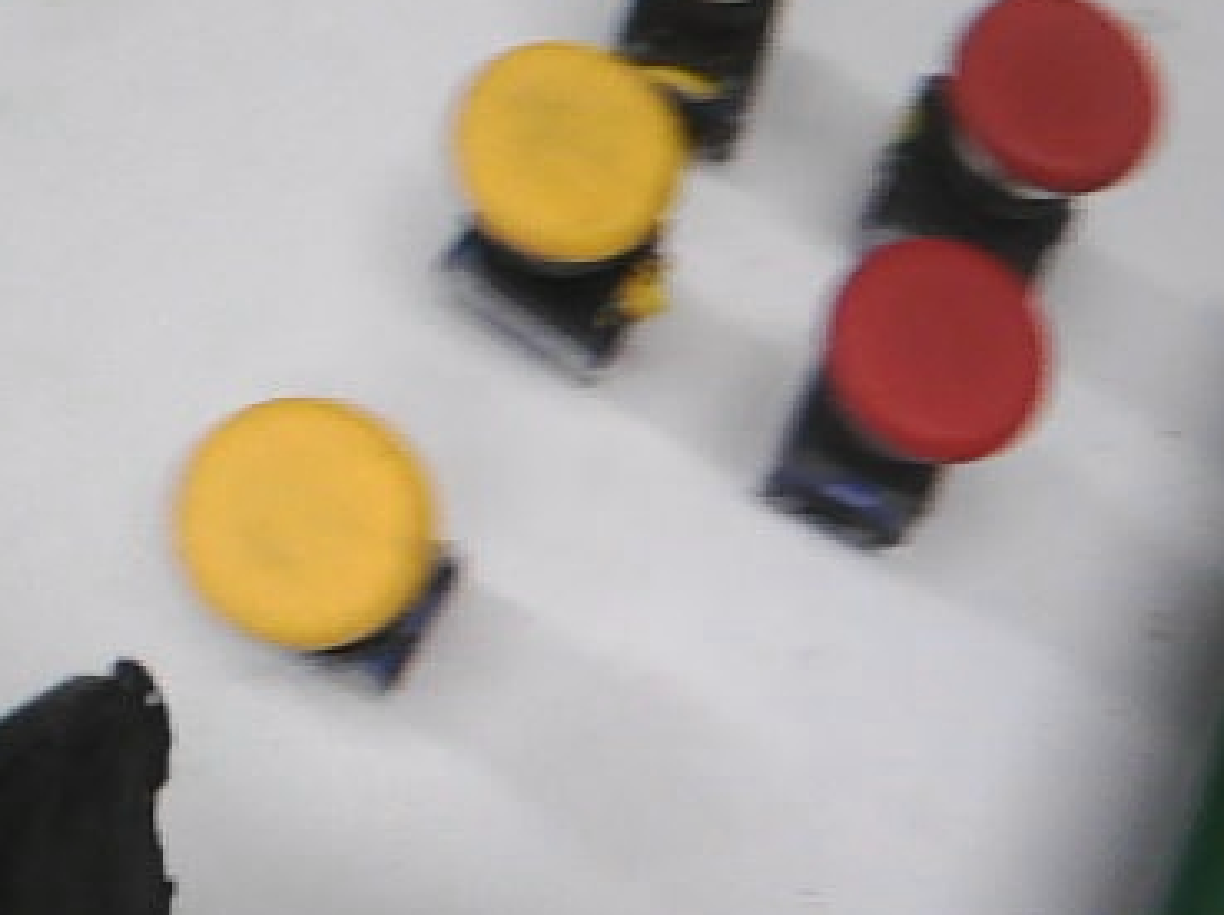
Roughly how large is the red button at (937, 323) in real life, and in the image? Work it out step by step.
Actual span ≈ 3.7 cm
Edge pixels: (937, 240), (937, 462)
Span in pixels = 462 − 240 = 222 px
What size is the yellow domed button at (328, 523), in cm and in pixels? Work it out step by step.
Actual span ≈ 3.6 cm
Edge pixels: (177, 523), (436, 523)
Span in pixels = 436 − 177 = 259 px
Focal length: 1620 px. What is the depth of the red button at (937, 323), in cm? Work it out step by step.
Depth = focal length × actual span / span in pixels = 1620 × 3.7 / 222 = 27.0 cm
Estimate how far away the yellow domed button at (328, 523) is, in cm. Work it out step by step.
Depth = focal length × actual span / span in pixels = 1620 × 3.6 / 259 = 22.5 cm
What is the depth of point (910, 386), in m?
0.26
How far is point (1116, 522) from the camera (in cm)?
33.8
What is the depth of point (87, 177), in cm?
32.0
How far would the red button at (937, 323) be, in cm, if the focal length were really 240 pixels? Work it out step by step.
Depth = focal length × actual span / span in pixels = 240 × 3.7 / 222 = 4.0 cm
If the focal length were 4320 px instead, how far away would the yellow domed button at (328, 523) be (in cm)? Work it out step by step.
Depth = focal length × actual span / span in pixels = 4320 × 3.6 / 259 = 60.0 cm
